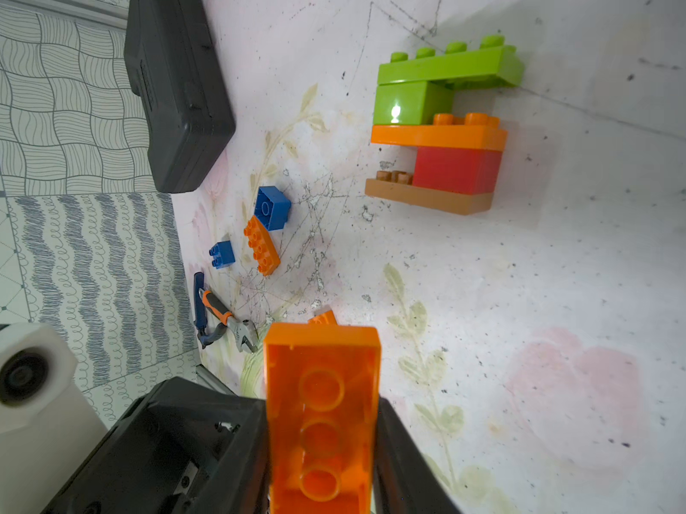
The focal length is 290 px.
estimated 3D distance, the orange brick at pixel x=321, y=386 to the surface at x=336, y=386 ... 0.4 cm
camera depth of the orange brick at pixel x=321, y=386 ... 8.1 cm
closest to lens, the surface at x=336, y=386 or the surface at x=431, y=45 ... The surface at x=336, y=386
